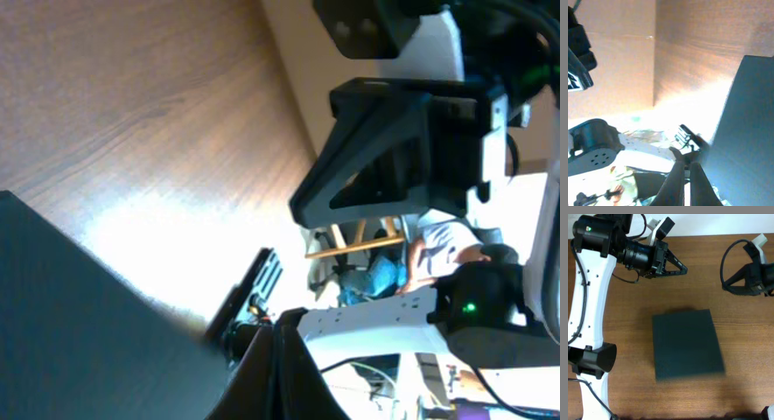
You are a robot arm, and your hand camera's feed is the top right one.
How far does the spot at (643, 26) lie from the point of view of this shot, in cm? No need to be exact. It's roughly 90 centimetres from the lens.
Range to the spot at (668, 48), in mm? 821 millimetres.
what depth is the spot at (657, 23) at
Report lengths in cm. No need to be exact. Roughly 89 centimetres.
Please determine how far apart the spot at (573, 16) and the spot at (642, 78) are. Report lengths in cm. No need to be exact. It comes to 78 centimetres.
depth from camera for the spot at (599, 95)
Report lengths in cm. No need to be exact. 93 centimetres.
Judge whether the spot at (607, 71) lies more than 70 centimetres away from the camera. Yes
